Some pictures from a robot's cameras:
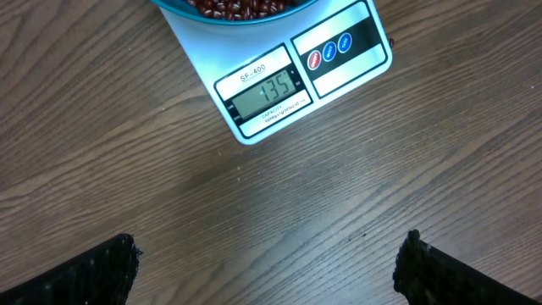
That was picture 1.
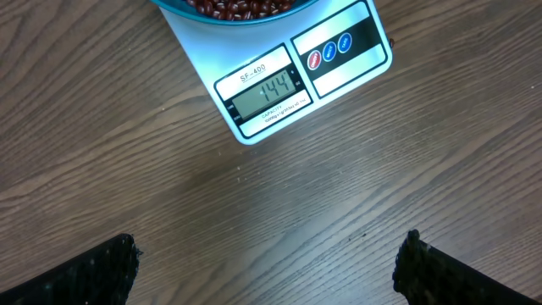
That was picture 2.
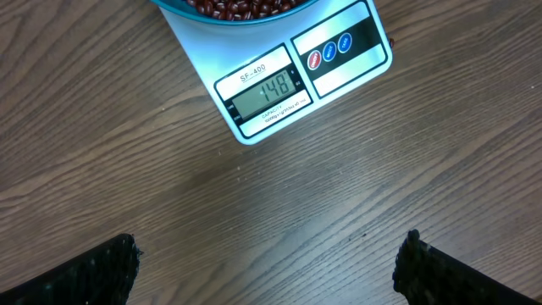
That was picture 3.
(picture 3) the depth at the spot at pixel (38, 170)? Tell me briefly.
Roughly 25.8 cm.
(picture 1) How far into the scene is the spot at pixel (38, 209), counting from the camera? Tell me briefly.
Roughly 26.5 cm.
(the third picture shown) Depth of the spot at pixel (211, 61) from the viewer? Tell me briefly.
Depth: 22.5 cm.
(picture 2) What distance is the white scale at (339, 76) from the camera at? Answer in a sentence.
It's about 23.5 cm away.
